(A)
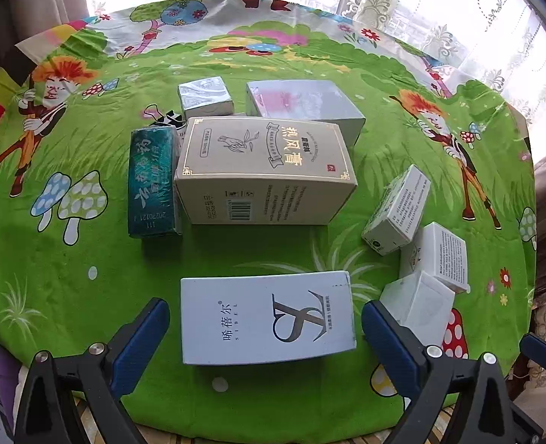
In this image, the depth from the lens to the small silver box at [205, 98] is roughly 16.4 cm.
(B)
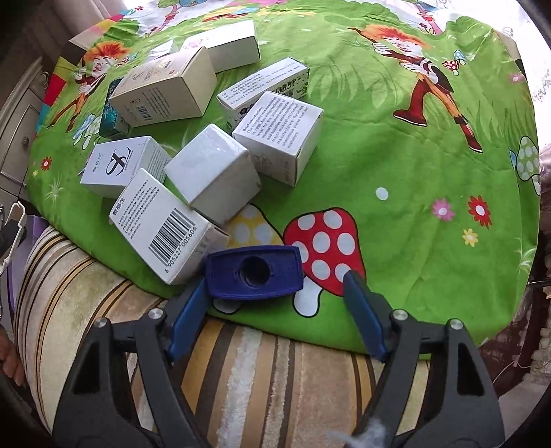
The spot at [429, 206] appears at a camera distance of 13.0 cm.
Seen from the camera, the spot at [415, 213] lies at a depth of 13.0 cm.
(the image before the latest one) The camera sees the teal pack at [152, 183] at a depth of 12.3 cm.
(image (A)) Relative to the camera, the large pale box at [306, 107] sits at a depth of 16.9 cm.
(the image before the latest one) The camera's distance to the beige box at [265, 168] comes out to 11.6 cm.
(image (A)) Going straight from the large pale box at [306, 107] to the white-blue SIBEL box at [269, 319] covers 15.5 cm.
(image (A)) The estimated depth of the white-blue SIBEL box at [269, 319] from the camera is 9.9 cm.
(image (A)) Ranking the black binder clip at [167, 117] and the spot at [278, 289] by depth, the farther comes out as the black binder clip at [167, 117].
